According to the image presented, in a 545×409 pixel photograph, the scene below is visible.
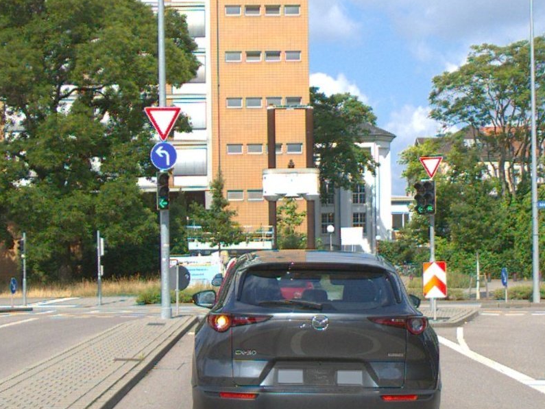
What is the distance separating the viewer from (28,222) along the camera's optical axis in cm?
6225

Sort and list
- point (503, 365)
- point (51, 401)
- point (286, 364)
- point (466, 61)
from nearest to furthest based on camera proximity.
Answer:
1. point (286, 364)
2. point (51, 401)
3. point (503, 365)
4. point (466, 61)

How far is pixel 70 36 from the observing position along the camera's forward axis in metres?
67.6

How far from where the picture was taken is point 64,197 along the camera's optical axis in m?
63.4

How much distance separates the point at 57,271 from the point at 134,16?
15.9 meters

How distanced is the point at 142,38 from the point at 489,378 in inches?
2211

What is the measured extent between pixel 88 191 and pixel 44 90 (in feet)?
19.6

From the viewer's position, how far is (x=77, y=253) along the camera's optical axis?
3040 inches

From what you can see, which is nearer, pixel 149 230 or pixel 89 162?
pixel 149 230

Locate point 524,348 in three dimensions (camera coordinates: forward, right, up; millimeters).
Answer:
(18803, 4298, -2333)

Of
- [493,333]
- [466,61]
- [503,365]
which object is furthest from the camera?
[466,61]

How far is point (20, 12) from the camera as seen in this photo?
64.8 metres

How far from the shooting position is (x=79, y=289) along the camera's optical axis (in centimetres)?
6234

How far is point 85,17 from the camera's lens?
64.5 meters

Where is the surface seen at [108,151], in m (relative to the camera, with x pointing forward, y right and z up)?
(65.68, -9.70, 2.98)

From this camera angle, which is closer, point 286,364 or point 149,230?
point 286,364

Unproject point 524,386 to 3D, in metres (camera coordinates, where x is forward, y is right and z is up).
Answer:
(13.17, 3.01, -2.07)

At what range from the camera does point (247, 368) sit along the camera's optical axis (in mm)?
7206

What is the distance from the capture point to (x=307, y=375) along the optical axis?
741 cm

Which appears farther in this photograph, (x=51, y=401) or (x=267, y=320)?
(x=51, y=401)

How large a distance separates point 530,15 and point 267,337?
1249 inches

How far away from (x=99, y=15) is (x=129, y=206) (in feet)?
36.6

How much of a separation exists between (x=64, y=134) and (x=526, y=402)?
52388 mm
